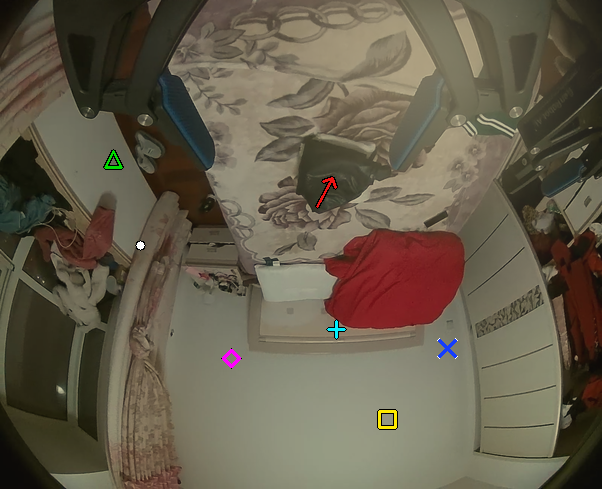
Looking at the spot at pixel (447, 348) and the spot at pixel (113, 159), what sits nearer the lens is the spot at pixel (113, 159).
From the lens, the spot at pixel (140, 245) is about 1.33 metres away.
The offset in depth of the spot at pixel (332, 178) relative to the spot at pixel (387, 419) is -0.48 metres.
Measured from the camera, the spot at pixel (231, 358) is 1.60 metres away.
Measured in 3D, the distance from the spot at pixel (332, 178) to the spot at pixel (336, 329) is 1.25 metres.
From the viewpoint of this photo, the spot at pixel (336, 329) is 1.63 metres away.
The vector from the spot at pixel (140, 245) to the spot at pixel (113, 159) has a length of 0.64 metres.
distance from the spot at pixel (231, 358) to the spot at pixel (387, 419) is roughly 1.37 metres
